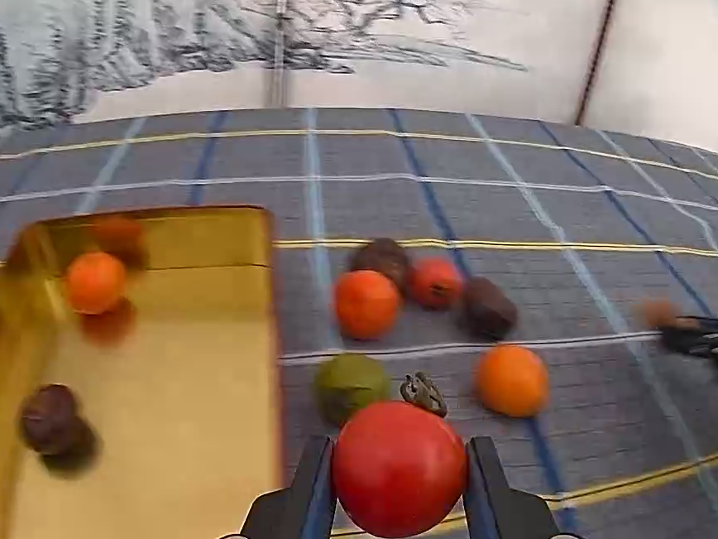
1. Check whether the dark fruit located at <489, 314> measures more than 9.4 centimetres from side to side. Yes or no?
No.
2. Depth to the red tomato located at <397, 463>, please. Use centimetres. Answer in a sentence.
Relative to the camera, the red tomato located at <397, 463> sits at a depth of 10.0 centimetres.
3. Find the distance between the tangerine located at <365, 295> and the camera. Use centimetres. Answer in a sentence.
In this image, the depth of the tangerine located at <365, 295> is roughly 28.5 centimetres.
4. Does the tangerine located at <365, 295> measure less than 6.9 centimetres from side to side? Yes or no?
Yes.
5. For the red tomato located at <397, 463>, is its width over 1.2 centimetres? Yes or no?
Yes.
